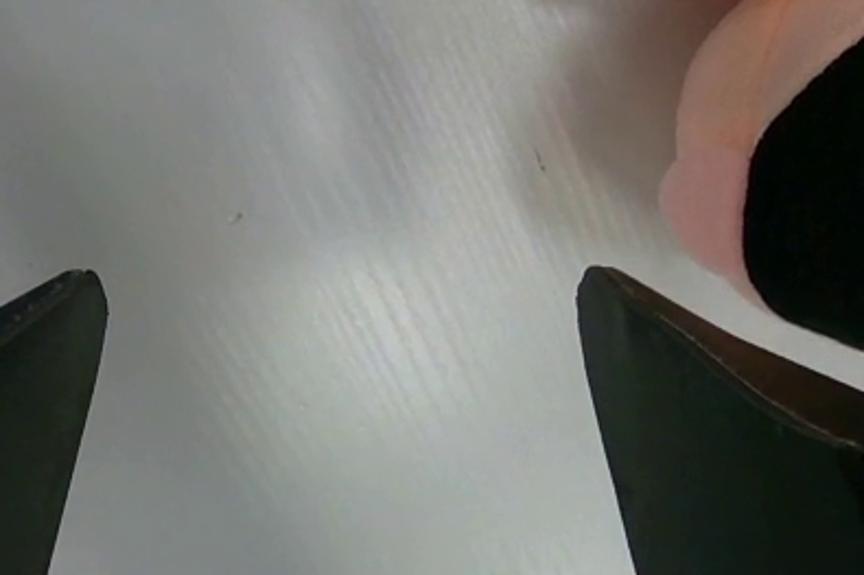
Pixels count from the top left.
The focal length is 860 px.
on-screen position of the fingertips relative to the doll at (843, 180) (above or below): Below
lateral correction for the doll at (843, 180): Right
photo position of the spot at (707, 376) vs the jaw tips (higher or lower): Lower
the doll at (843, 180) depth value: 0.176m
